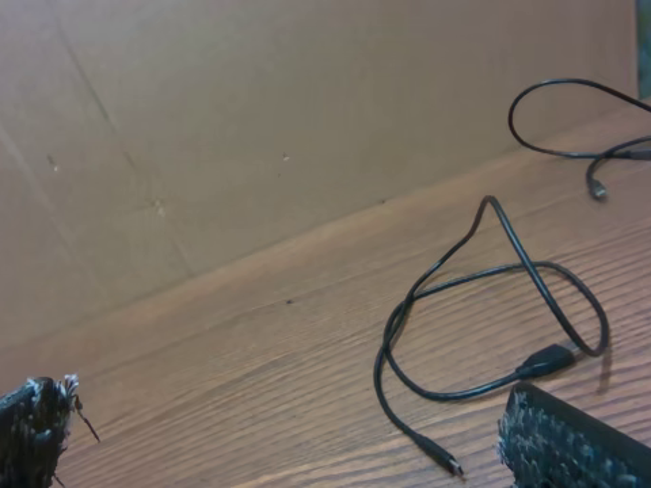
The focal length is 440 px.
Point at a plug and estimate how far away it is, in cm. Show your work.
Location: (554, 358)
Opposite edges: (517, 372), (570, 351)
Size in pixels = sqrt((570 - 517)^2 + (372 - 351)^2) = 57 px
Actual size: about 3.6 cm
Depth = focal length * actual size / size in pixels = 440 * 3.6 / 57 = 27.8 cm
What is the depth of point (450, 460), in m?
0.255
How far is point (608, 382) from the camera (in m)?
0.264
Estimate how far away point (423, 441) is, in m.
0.272
